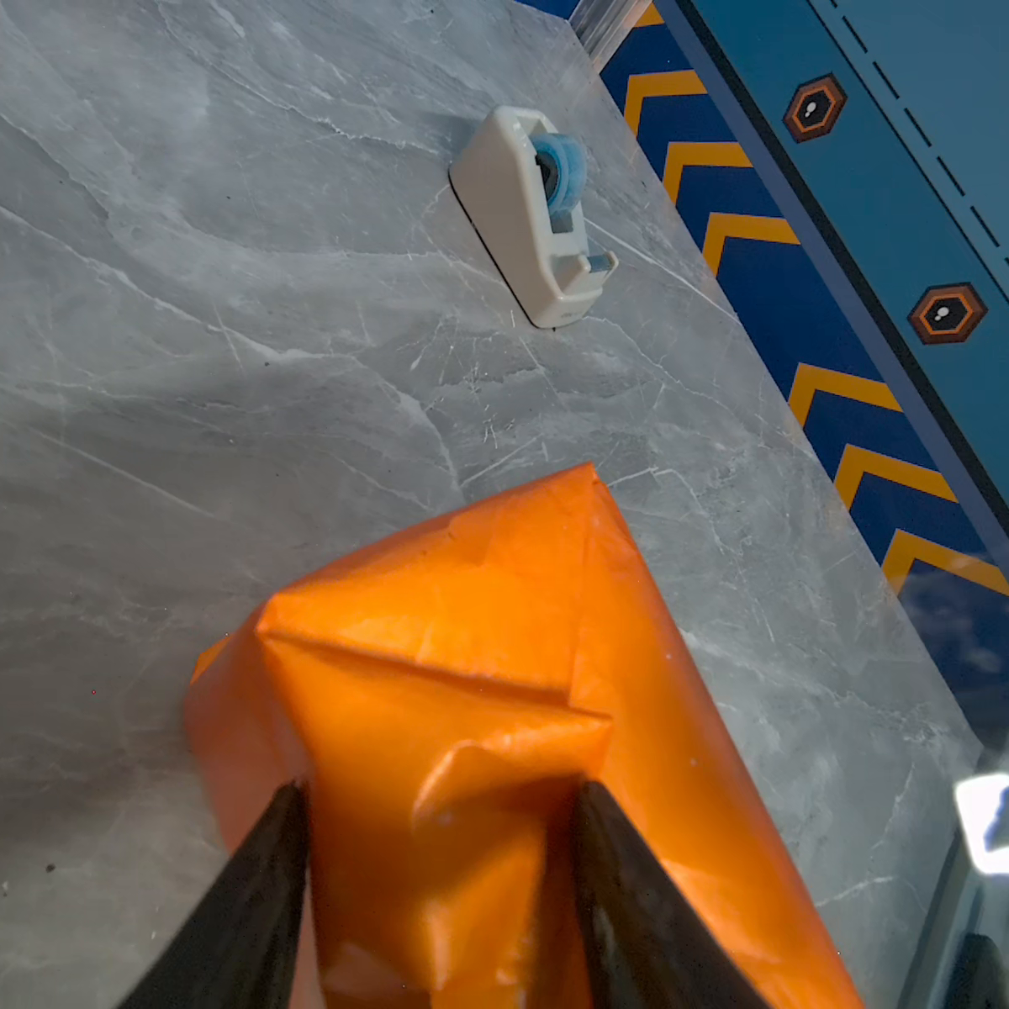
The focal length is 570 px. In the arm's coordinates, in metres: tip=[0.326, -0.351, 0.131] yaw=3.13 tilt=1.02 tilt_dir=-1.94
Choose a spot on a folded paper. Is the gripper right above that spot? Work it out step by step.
Folded paper: at (484, 699)
Where the gripper would land: (435, 822)
Gap right in the image ~ -0.001 m
Gap up in the image ~ 0.016 m
Image right, in the arm's axes = (cos(yaw), sin(yaw)) = (cos(3.13), sin(3.13)) = (-1.000, 0.012)
Image up, in the arm's axes = (-sin(yaw), cos(yaw)) = (-0.012, -1.000)
Move = gap right * image right + gap up * image up = -0.001 * (-1.000, 0.012) + 0.016 * (-0.012, -1.000) = (0.001, -0.016) m
New position = tip + move = (0.326, -0.351) + (0.001, -0.016) = (0.327, -0.367) m
Length of the move = sqrt(0.001**2 + (-0.016)**2) = 0.016 m
Lined up (within 0.02 m)? 0.016 < 0.02, so yes
